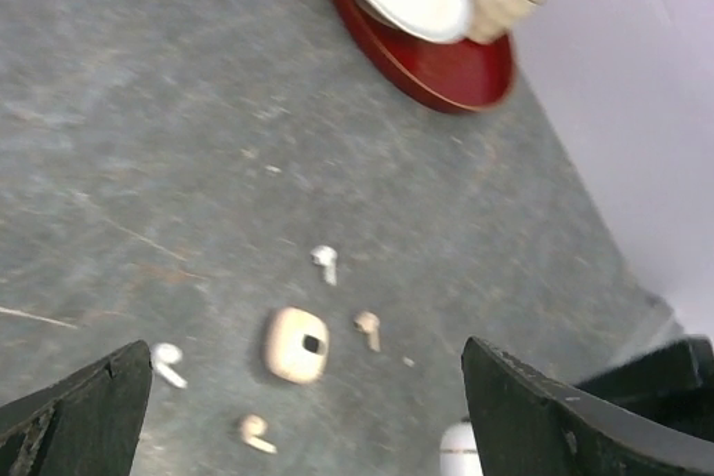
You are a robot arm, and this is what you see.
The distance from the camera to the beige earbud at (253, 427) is 36.4 cm.
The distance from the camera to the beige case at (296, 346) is 38.9 cm.
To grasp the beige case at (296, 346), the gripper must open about 4.7 cm.
